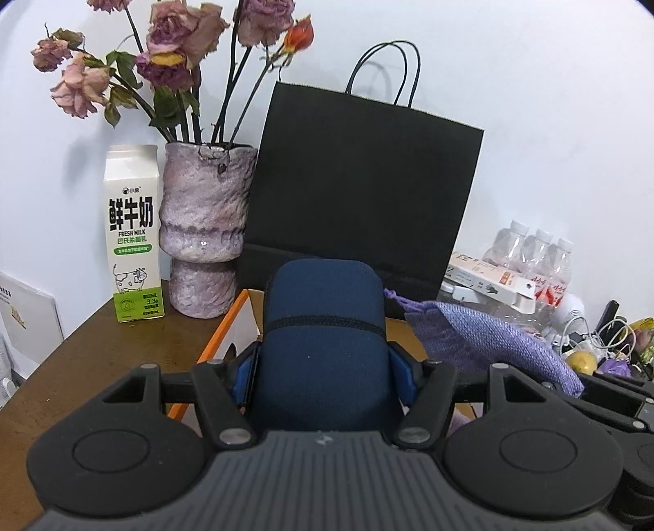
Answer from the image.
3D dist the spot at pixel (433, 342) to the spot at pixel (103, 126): 61.7 centimetres
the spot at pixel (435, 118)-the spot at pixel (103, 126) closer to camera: the spot at pixel (435, 118)
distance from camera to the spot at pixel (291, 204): 34.7 centimetres
